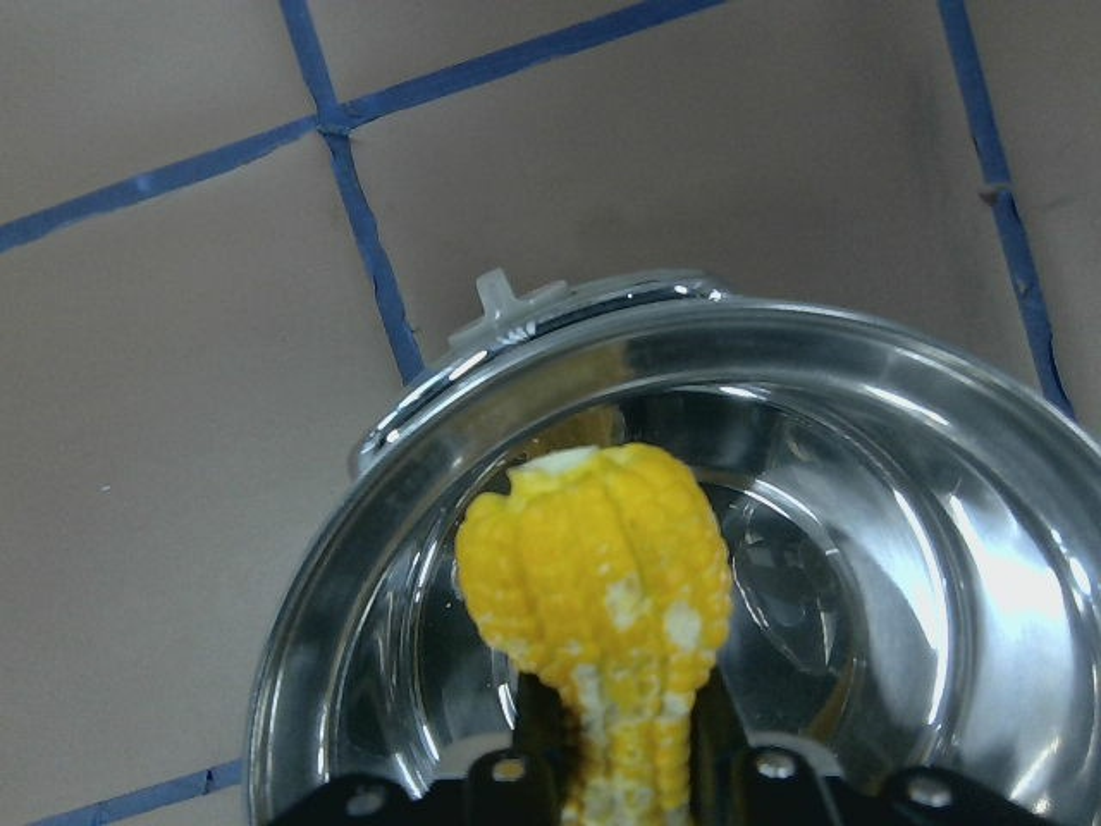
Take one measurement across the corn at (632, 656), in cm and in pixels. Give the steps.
True size ≈ 6.4 cm
Endpoints: (543, 456), (689, 782)
Size in pixels = √((689 - 543)² + (782 - 456)²) = 357 px
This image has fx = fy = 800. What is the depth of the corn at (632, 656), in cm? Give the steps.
Distance = focal length × true size / size in pixels = 800 × 6.4 / 357 = 14.3 cm
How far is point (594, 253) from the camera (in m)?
0.313
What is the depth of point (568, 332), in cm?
18.7
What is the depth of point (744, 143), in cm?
30.8
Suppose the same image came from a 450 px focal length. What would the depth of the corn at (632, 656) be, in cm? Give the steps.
Distance = focal length × true size / size in pixels = 450 × 6.4 / 357 = 8.1 cm
